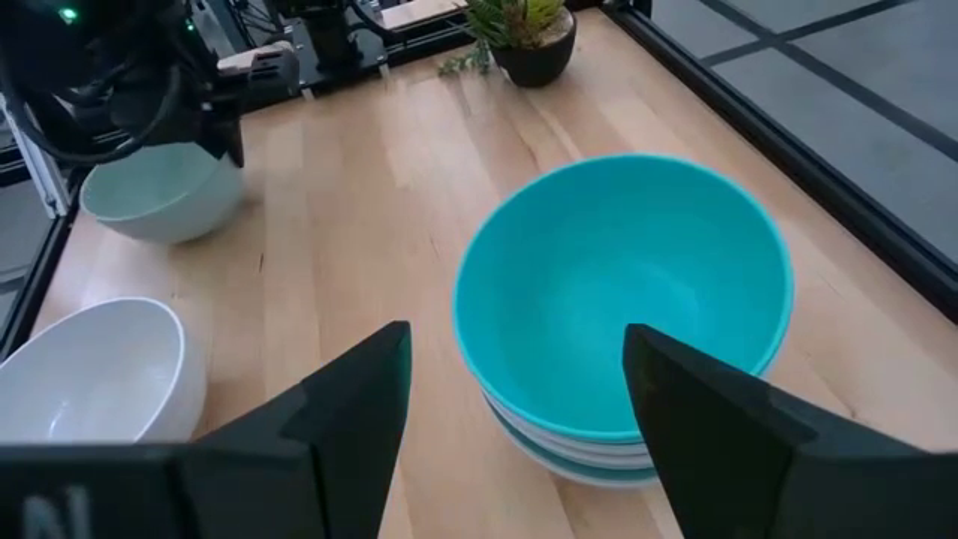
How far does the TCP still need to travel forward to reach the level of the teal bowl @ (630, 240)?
0.172 m
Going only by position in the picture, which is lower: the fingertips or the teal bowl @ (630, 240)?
The fingertips
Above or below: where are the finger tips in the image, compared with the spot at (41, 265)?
Below
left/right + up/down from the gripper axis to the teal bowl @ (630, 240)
0.079 m right, then 0.028 m down
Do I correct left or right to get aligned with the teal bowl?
Right
